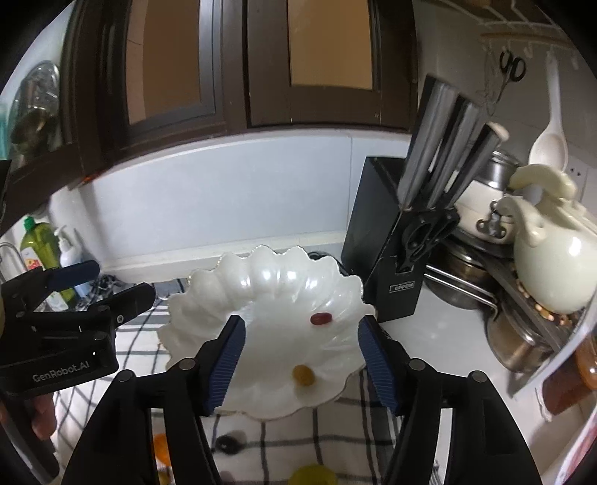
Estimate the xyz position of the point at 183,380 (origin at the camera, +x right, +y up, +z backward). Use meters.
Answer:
(-0.041, -0.043, -0.064)

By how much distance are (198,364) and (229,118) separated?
418mm

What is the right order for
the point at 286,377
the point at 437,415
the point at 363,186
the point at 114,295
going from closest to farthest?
1. the point at 437,415
2. the point at 114,295
3. the point at 286,377
4. the point at 363,186

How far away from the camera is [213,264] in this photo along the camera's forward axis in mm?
430

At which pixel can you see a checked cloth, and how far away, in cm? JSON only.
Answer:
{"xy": [283, 443], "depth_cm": 19.5}

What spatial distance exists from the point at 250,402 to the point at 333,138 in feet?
1.305

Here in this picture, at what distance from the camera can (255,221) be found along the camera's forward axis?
414mm

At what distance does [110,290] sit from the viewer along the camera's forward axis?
368 millimetres

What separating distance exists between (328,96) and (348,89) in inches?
1.78

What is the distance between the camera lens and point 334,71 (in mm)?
339

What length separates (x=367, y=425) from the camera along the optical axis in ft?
0.683

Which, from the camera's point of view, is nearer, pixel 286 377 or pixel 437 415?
pixel 437 415

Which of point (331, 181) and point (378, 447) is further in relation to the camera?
point (331, 181)

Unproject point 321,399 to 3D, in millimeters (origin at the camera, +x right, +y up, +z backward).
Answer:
(19, -139, -192)

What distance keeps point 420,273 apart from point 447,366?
0.148 metres

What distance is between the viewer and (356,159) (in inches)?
14.75

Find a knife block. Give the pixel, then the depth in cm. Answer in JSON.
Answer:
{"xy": [388, 254], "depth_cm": 27.4}

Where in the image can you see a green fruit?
[312, 475]

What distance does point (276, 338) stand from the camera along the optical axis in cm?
31.6

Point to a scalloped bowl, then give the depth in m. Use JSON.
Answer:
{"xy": [269, 287], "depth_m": 0.384}

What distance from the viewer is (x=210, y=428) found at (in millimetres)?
203
